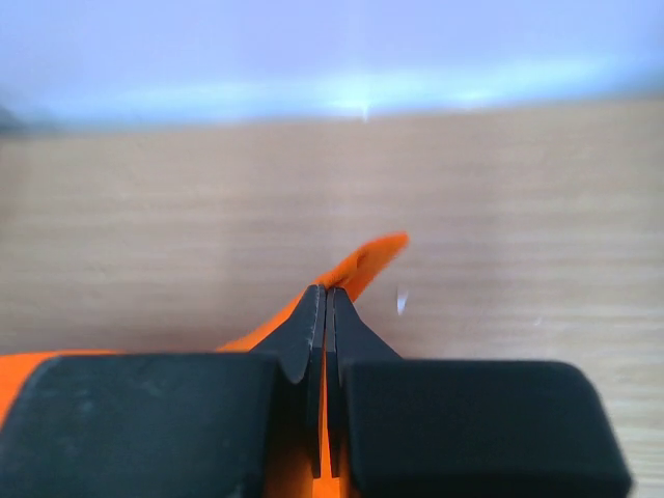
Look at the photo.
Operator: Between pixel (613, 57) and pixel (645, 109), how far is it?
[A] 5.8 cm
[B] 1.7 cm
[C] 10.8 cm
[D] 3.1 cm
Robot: [A]
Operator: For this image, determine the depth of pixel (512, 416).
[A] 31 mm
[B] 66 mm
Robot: [A]
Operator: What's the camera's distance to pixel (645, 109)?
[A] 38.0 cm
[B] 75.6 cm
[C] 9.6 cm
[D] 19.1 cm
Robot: [A]
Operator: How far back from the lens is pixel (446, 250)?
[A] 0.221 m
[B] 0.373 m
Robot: [B]
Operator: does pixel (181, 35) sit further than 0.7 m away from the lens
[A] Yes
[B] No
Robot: [B]
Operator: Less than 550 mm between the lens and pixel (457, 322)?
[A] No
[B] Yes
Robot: [B]
